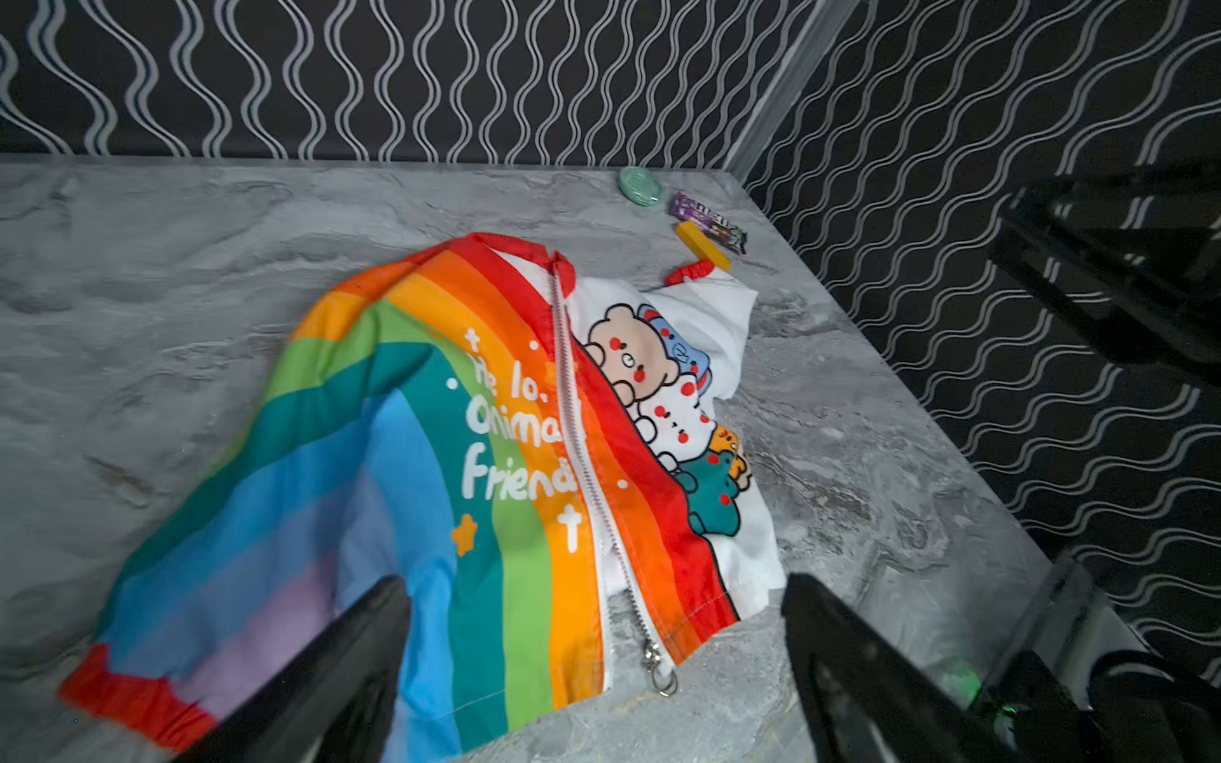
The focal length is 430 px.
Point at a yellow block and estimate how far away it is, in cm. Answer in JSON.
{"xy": [689, 231], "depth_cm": 62.7}
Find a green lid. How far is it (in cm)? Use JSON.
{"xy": [638, 184], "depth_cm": 64.1}
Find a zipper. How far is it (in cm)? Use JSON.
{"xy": [659, 663], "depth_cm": 31.6}
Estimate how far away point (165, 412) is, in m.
0.294
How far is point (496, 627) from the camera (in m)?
0.273
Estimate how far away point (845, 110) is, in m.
0.679
